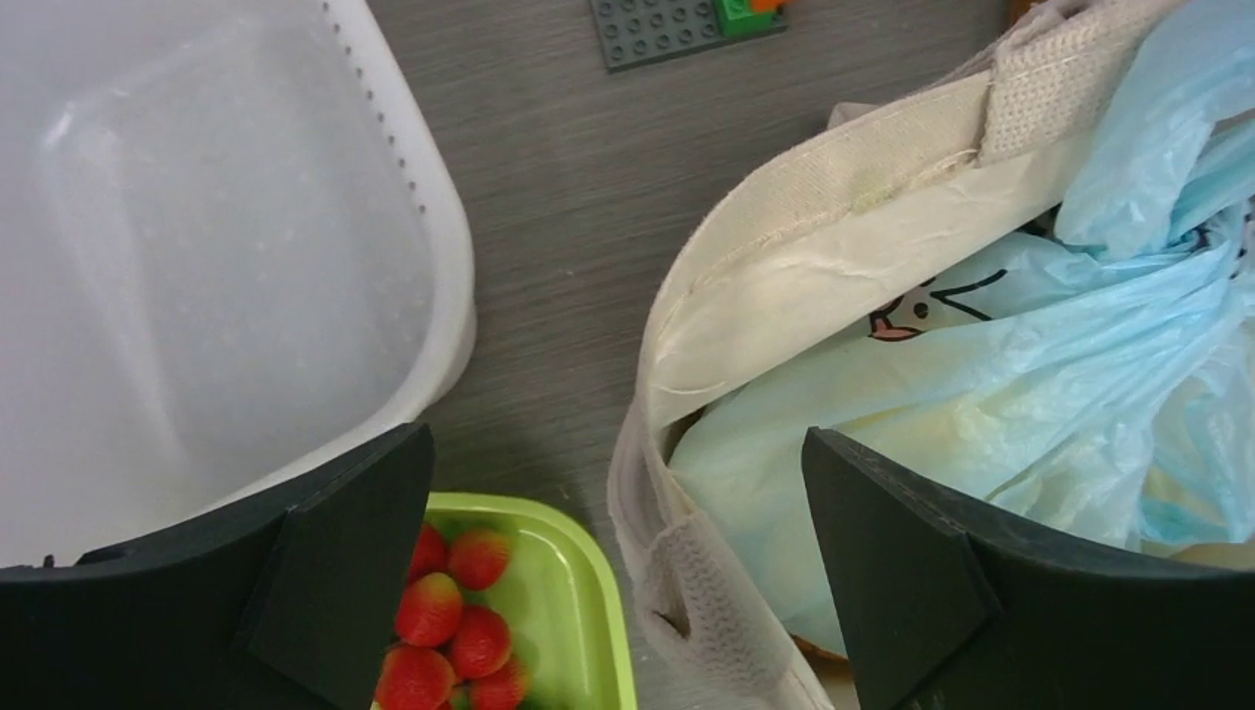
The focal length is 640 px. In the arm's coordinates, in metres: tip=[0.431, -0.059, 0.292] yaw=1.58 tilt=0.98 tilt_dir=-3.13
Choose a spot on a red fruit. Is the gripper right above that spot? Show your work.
Red fruit: pixel (429, 614)
Going straight down, the gripper lands at: (625, 430)
Error right in the picture ~ -0.106 m
Error up in the picture ~ -0.098 m
Picture right, in the arm's axes = (cos(yaw), sin(yaw)) = (cos(1.58), sin(1.58)) = (-0.009, 1.000)
Picture up, in the arm's axes = (-sin(yaw), cos(yaw)) = (-1.000, -0.009)
Move = error right * picture right + error up * picture up = -0.106 * (-0.009, 1.000) + (-0.098) * (-1.000, -0.009) = (0.099, -0.105) m
Target = tip + move = (0.431, -0.059) + (0.099, -0.105) = (0.530, -0.164) m
Length of the move = sqrt(0.099**2 + (-0.105)**2) = 0.144 m
Lined up (within 0.02 m)? 0.144 >= 0.02, so no
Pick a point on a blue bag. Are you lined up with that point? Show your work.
Blue bag: pixel (1044, 380)
Going straight down, the gripper lands at: (625, 430)
Error right in the picture ~ 0.135 m
Error up in the picture ~ 0.016 m
Picture right, in the arm's axes = (cos(yaw), sin(yaw)) = (cos(1.58), sin(1.58)) = (-0.009, 1.000)
Picture up, in the arm's axes = (-sin(yaw), cos(yaw)) = (-1.000, -0.009)
Move = error right * picture right + error up * picture up = 0.135 * (-0.009, 1.000) + 0.016 * (-1.000, -0.009) = (-0.017, 0.135) m
Target = tip + move = (0.431, -0.059) + (-0.017, 0.135) = (0.414, 0.076) m
Length of the move = sqrt((-0.017)**2 + 0.135**2) = 0.136 m
Lined up (within 0.02 m)? 0.136 >= 0.02, so no
